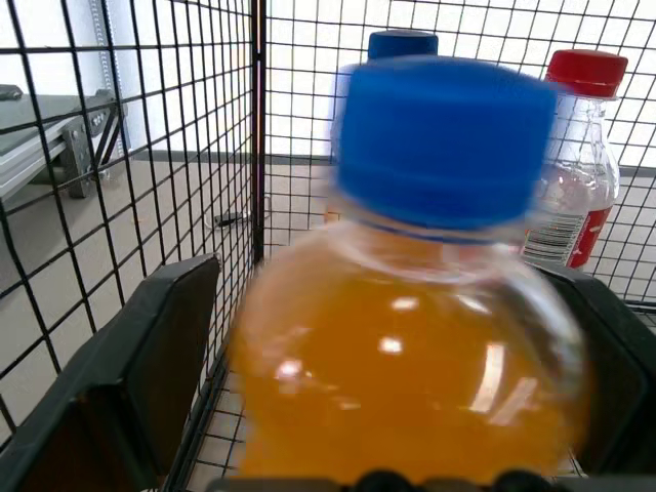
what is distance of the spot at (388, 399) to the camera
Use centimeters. about 6.3 centimeters
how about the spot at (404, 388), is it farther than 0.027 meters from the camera yes
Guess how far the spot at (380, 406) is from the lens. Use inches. about 2.5 inches
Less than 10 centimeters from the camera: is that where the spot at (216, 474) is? no
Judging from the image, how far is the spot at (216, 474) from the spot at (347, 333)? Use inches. about 5.7 inches
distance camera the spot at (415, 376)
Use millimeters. about 64 millimeters
